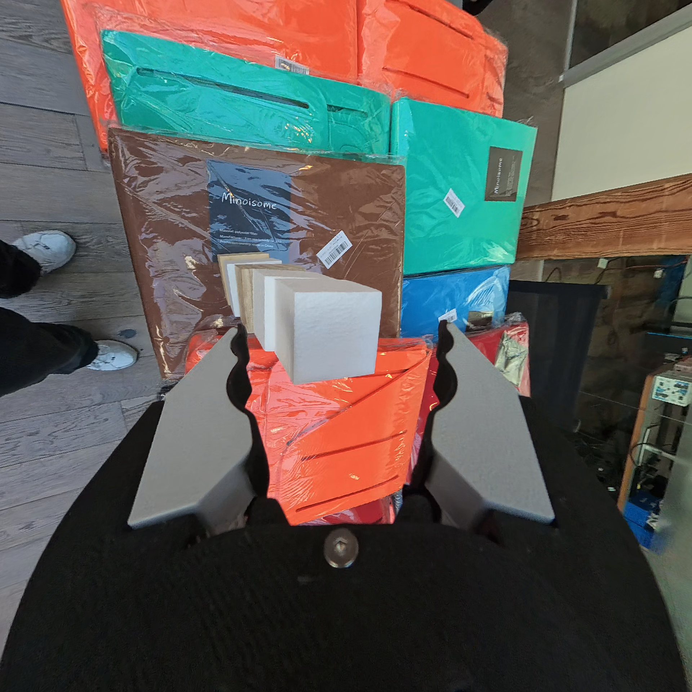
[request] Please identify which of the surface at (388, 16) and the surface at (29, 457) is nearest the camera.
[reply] the surface at (388, 16)
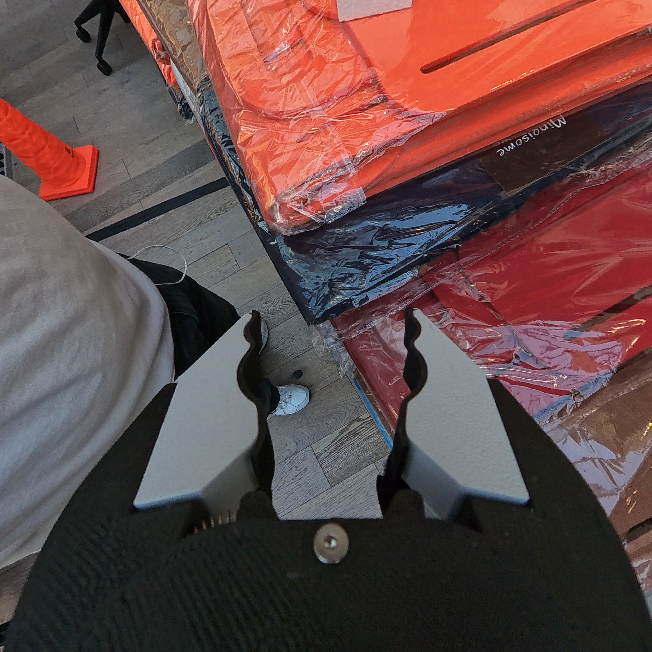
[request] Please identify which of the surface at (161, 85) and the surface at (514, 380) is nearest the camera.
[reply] the surface at (514, 380)
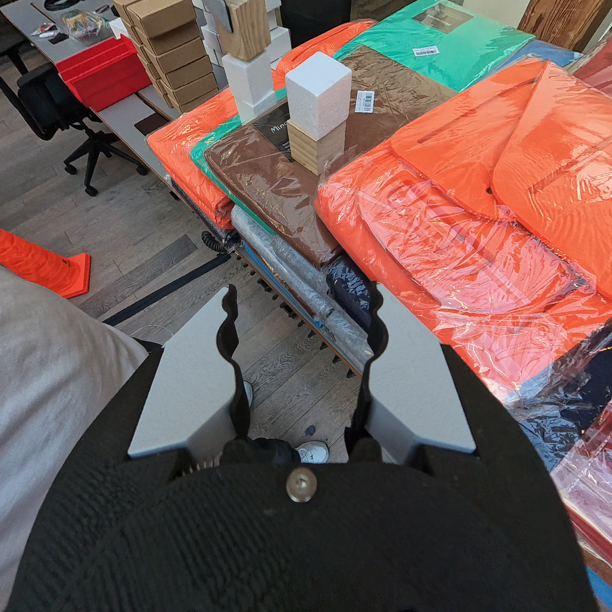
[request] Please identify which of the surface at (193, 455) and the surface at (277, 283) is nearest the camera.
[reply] the surface at (193, 455)
